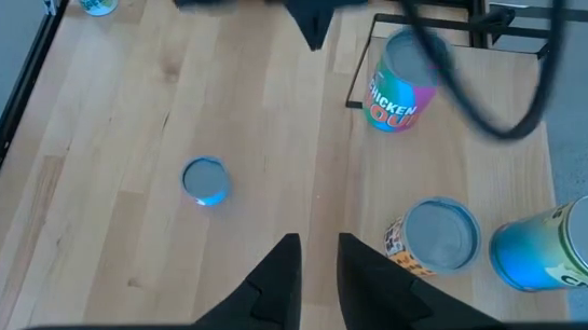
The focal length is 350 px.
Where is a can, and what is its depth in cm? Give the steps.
Position in the image: (556, 249)
Endpoints: (557, 207), (561, 287)
Size in pixels = sqrt((561 - 557)^2 + (287 - 207)^2) = 80 px
Actual size ≈ 6.4 cm
Depth = focal length * actual size / size in pixels = 350 * 6.4 / 80 = 28.0 cm
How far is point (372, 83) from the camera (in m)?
0.34
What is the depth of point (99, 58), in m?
0.59
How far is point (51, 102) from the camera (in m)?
0.56
